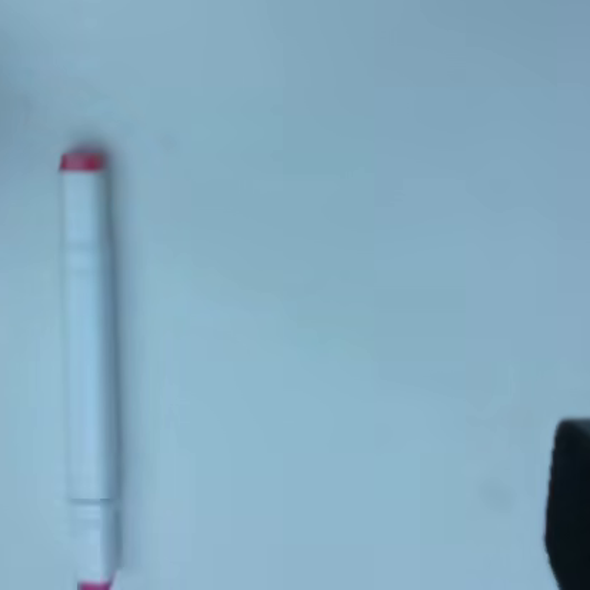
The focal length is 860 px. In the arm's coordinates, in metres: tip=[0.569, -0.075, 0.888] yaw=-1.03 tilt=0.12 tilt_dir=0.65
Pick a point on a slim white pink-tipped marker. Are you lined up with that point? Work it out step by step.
Slim white pink-tipped marker: at (87, 362)
Spot straight below the gripper: (209, 210)
Error right in the image ≈ -0.041 m
Error up in the image ≈ -0.050 m
Image right, in the arm's axes = (cos(yaw), sin(yaw)) = (cos(-1.03), sin(-1.03)) = (0.515, -0.857)
Image up, in the arm's axes = (-sin(yaw), cos(yaw)) = (0.857, 0.515)
Move = error right * image right + error up * image up = -0.041 * (0.515, -0.857) + (-0.050) * (0.857, 0.515) = (-0.064, 0.009) m
Target = tip + move = (0.569, -0.075) + (-0.064, 0.009) = (0.505, -0.066) m
Distance to move = sqrt((-0.064)^2 + 0.009^2) = 0.065 m
Lined up (within 0.02 m)? 0.065 >= 0.02, so no
